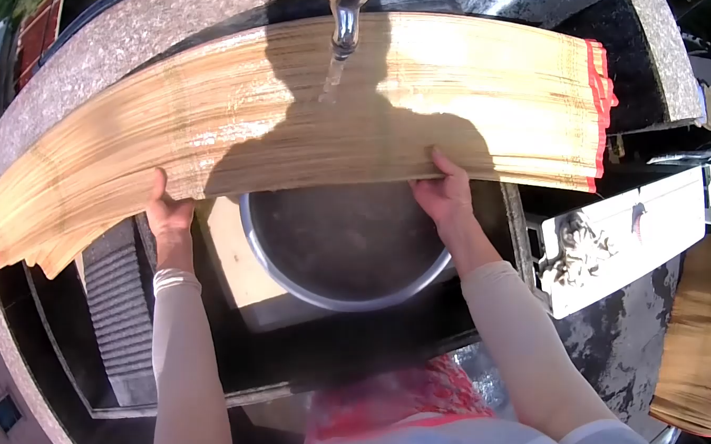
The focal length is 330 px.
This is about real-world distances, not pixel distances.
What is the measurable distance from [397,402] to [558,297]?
1.462 feet

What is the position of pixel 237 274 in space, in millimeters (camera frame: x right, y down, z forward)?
(-246, 104, 635)

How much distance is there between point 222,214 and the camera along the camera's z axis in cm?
61.6

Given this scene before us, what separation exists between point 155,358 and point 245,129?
0.327 m

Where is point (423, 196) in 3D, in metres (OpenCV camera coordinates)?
(0.099, -0.038, 0.472)

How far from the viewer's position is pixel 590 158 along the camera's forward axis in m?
0.405

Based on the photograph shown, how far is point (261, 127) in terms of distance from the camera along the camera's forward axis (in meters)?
0.443

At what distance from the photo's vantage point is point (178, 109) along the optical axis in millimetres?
414

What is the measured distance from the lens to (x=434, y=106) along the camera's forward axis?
435 mm

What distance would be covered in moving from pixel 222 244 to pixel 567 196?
6.131ft

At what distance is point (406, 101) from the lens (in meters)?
0.431

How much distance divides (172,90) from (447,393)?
66.1cm

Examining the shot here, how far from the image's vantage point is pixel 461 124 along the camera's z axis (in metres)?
0.442

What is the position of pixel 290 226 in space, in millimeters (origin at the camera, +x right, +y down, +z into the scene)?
(-109, 7, 541)

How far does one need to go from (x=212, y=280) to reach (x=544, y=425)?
0.632 m

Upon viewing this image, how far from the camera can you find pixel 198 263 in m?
0.637

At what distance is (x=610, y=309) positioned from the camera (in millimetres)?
1198

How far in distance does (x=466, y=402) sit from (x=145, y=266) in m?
0.652
